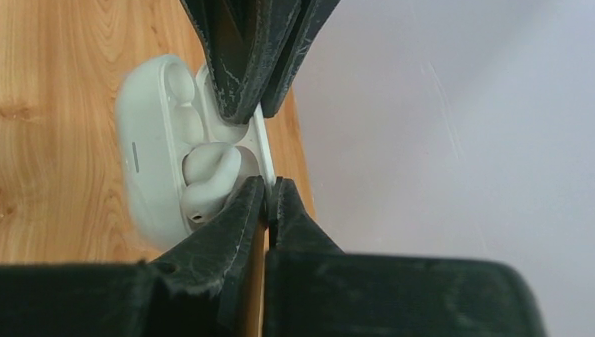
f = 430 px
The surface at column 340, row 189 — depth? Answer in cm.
roughly 65.5 cm
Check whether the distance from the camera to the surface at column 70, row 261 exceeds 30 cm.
yes
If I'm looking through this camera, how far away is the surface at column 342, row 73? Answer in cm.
roughly 66.9 cm
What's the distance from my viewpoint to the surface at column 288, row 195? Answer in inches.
roughly 4.8 in
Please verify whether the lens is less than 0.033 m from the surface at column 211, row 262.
no
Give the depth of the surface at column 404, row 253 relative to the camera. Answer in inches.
roughly 23.0 in
